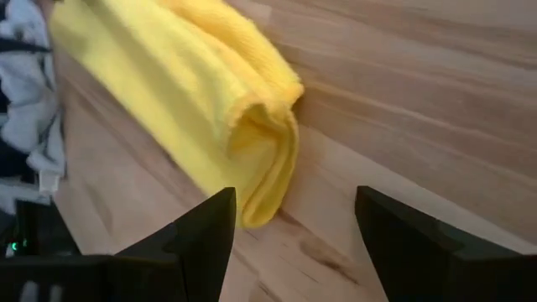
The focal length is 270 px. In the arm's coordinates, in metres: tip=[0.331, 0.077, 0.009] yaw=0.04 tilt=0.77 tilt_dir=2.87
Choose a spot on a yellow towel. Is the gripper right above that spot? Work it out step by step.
Yellow towel: at (183, 59)
Going straight down, the gripper lands at: (322, 190)
Gap right in the picture ≈ -0.060 m
Gap up in the picture ≈ 0.058 m
Picture right, in the arm's axes = (cos(yaw), sin(yaw)) = (cos(0.04), sin(0.04)) = (0.999, 0.040)
Picture up, in the arm's axes = (-sin(yaw), cos(yaw)) = (-0.040, 0.999)
Move = gap right × picture right + gap up × picture up = -0.060 × (0.999, 0.040) + 0.058 × (-0.040, 0.999) = (-0.062, 0.056) m
New position = tip + move = (0.331, 0.077) + (-0.062, 0.056) = (0.269, 0.133) m
Length of the move = √((-0.062)² + 0.056²) = 0.084 m
Lined up (within 0.02 m)? 0.084 ≥ 0.02, so no
